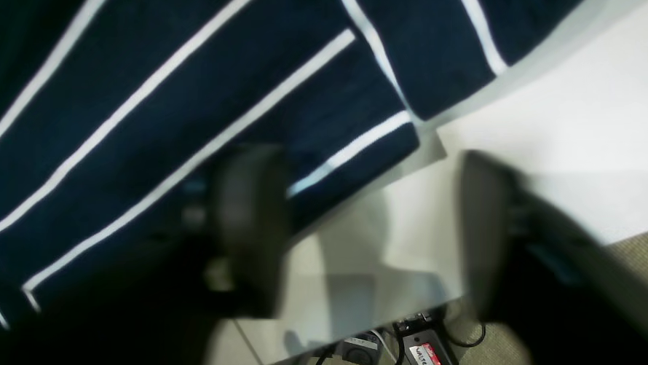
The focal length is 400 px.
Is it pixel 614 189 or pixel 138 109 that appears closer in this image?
pixel 614 189

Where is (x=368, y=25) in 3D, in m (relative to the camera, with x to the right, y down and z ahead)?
(0.013, -0.044, 0.114)

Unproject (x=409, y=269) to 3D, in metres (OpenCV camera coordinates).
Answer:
(0.029, 0.030, 0.131)

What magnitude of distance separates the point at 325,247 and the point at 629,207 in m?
0.095

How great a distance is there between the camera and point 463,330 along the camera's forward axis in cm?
84.5

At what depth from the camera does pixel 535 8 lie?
98 millimetres

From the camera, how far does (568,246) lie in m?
0.071

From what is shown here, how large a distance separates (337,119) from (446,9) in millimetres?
43

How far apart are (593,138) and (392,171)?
5.8 centimetres

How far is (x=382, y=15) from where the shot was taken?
111 millimetres

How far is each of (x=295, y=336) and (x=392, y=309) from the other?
0.042 metres

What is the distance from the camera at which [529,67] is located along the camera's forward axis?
10.7 centimetres

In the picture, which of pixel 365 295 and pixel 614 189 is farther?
pixel 365 295

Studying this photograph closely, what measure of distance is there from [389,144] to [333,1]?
1.68 inches

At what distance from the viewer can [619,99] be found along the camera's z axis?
0.099m

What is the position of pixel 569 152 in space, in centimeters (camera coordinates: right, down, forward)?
(6.9, -0.8, 10.6)

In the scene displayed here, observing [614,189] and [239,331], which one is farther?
[239,331]

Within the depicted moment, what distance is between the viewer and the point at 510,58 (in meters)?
0.103

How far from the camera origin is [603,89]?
0.330 ft

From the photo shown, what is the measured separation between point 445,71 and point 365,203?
0.049 m

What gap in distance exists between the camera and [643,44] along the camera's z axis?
0.096 meters
